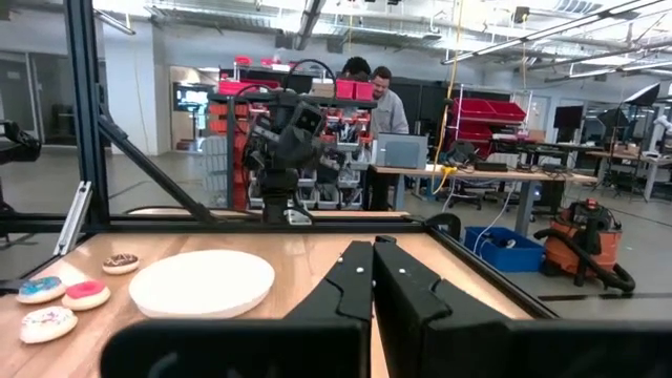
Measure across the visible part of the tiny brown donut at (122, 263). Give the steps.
True size ≈ 5.7 cm
Edges: (103, 264), (139, 264)
Size in pixels = 139 - 103 = 36 px
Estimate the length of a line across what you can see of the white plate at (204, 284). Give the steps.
True size ≈ 19.2 cm
Edges: (130, 284), (272, 284)
Size in pixels = 272 - 130 = 142 px
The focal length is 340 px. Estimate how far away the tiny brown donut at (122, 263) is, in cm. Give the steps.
Distance from the camera = focal length × true size / size in pixels = 340 × 5.7 / 36 = 53.8 cm
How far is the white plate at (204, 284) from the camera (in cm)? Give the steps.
Distance from the camera = focal length × true size / size in pixels = 340 × 19.2 / 142 = 46.0 cm
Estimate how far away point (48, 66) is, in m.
4.463
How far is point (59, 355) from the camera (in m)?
0.354
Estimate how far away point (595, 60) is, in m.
4.974
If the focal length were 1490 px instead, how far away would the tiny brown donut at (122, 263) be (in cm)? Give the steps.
Distance from the camera = focal length × true size / size in pixels = 1490 × 5.7 / 36 = 235.9 cm
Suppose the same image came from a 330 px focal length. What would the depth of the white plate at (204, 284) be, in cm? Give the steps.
Distance from the camera = focal length × true size / size in pixels = 330 × 19.2 / 142 = 44.6 cm
